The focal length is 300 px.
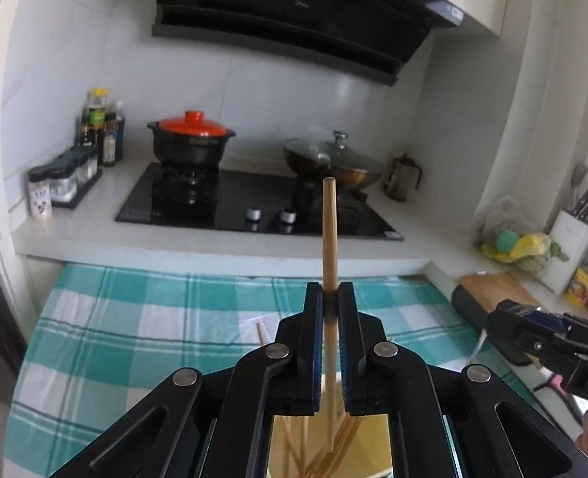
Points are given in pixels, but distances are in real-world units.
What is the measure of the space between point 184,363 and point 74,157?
1.925ft

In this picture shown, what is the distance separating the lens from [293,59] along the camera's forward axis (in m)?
0.93

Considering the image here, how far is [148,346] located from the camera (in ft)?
1.35

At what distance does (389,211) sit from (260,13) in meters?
0.79

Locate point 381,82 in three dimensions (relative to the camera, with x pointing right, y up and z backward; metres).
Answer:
(0.316, 0.575, -0.961)

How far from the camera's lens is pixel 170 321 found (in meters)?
0.47

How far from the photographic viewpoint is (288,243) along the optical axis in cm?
67.6

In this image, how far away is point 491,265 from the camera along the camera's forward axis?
2.537 ft

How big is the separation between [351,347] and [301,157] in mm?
732

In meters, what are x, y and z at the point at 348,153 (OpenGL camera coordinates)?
(0.159, 0.250, -0.839)

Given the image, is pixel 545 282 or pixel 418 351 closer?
pixel 418 351

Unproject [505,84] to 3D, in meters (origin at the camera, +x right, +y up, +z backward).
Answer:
(0.659, 0.481, -0.671)

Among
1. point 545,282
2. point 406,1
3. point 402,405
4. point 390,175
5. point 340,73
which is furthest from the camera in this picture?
point 390,175

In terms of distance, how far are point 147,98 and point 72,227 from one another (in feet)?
1.90

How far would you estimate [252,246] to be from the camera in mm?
632

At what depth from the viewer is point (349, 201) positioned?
87.6 centimetres

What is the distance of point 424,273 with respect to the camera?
756mm

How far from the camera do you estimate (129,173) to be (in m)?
0.82

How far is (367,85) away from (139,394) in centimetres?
118.3

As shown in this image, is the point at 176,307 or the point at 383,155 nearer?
the point at 176,307

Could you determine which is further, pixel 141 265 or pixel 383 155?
pixel 383 155

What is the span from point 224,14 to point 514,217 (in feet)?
3.63

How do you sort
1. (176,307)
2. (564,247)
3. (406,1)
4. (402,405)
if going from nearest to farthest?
(402,405)
(176,307)
(406,1)
(564,247)
